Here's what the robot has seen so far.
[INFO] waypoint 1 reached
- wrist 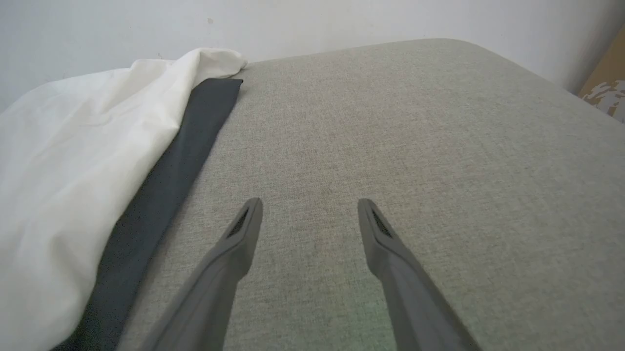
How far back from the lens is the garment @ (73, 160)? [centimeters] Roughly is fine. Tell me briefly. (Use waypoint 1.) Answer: 18 cm from the camera.
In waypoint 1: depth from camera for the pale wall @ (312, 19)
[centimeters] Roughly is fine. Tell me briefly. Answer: 46 cm from the camera.
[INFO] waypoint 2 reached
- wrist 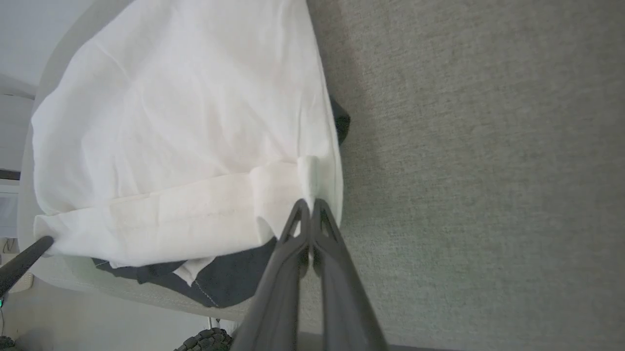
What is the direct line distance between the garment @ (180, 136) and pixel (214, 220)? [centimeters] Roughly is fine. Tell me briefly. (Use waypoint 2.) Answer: Around 5 cm.
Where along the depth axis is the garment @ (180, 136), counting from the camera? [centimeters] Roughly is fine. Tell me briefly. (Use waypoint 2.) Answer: Roughly 14 cm.
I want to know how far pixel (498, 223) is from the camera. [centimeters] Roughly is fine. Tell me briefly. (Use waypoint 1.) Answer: Roughly 13 cm from the viewpoint.
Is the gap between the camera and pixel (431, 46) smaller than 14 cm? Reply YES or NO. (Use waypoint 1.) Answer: NO
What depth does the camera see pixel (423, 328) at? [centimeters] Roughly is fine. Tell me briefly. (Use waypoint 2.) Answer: Estimated at 12 cm.
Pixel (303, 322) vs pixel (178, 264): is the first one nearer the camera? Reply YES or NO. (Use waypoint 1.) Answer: YES
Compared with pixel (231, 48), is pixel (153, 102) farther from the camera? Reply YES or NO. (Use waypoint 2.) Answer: YES
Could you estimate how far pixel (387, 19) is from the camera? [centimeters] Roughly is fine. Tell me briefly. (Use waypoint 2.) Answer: 12 cm or so.
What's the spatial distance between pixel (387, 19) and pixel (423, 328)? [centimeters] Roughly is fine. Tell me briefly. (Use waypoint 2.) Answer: That's roughly 16 cm.
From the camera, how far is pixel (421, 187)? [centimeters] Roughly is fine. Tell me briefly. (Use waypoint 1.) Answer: I'd say 15 cm.
